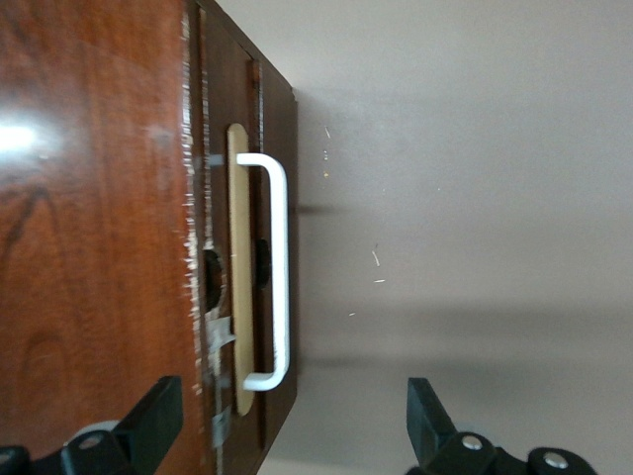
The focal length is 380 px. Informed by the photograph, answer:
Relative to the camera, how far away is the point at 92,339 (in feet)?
0.760

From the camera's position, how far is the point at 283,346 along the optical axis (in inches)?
10.21

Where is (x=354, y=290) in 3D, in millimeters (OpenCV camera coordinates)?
(38, 52, 412)

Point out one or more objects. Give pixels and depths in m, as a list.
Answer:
- drawer (247, 287): 0.268 m
- handle (280, 267): 0.255 m

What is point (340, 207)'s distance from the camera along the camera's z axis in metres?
0.407

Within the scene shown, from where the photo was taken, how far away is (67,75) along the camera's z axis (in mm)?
217

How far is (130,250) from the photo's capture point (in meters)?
0.220

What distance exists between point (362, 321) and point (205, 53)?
297mm

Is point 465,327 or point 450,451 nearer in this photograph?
point 450,451

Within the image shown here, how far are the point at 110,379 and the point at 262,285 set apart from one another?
0.116 m

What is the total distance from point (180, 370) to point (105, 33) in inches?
7.64

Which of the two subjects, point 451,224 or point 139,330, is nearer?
point 139,330

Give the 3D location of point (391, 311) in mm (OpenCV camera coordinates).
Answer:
(76, 74, 407)

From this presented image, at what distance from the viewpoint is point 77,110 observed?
218 millimetres

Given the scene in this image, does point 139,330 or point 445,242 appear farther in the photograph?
point 445,242

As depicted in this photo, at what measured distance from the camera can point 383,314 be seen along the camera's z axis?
1.341 ft

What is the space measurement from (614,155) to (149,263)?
15.96 inches

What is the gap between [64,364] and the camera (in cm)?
23.7
